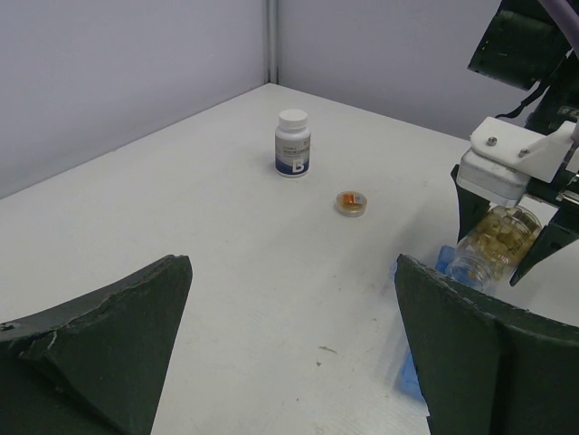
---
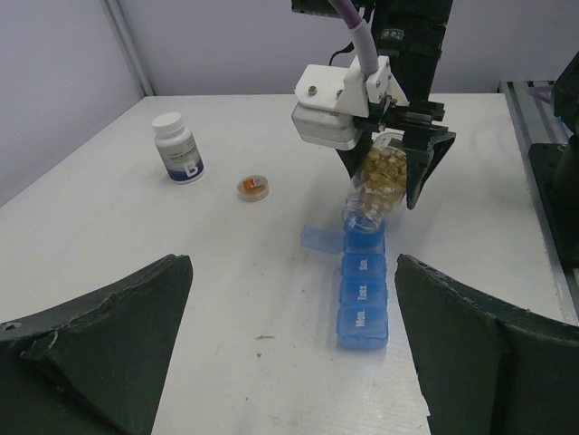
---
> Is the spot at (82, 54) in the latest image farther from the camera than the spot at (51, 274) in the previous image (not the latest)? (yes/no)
yes
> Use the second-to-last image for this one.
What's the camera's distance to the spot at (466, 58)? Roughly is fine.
24 in
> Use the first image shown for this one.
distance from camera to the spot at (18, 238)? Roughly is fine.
16 in
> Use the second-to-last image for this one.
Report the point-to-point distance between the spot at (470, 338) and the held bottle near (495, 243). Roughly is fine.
11 in
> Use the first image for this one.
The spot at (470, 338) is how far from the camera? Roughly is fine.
3 in
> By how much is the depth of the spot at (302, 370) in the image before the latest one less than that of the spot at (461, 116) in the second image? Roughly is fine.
9 in
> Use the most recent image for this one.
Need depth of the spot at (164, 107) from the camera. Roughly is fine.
28 in
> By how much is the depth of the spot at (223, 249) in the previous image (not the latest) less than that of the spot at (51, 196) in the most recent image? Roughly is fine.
5 in
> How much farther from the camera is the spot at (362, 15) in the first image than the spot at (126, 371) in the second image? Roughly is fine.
22 in
